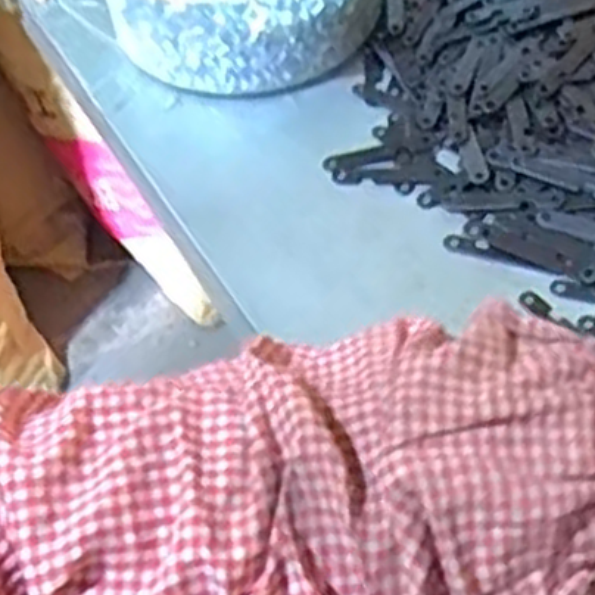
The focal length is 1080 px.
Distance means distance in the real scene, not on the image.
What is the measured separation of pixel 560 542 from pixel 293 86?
294 millimetres

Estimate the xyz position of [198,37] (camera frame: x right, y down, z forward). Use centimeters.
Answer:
(-4.7, -12.4, 51.0)

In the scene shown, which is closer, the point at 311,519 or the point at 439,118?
the point at 311,519

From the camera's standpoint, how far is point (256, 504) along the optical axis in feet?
1.008

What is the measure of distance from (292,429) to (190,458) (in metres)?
0.030

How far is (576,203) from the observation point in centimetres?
44.8

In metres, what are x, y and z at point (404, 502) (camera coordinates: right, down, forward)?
(0.029, 0.055, 0.294)

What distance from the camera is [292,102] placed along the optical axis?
525 mm

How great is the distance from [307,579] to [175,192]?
24.7 centimetres

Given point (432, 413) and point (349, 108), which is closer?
point (432, 413)

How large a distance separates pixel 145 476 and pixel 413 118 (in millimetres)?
253

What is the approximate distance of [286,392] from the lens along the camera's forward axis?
1.056 ft

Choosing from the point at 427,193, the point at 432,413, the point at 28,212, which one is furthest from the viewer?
the point at 28,212

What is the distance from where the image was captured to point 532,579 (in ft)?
0.989

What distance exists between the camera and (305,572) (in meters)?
0.310

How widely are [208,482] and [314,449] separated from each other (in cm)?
3.1

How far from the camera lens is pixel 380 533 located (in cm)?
29.9

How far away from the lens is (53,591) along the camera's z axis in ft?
0.996

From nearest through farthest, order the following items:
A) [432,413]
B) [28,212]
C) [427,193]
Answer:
[432,413], [427,193], [28,212]

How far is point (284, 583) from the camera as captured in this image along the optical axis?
307 mm

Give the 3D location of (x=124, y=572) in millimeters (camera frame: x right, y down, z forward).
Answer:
(-48, 76, 308)

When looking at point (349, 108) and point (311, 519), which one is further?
point (349, 108)
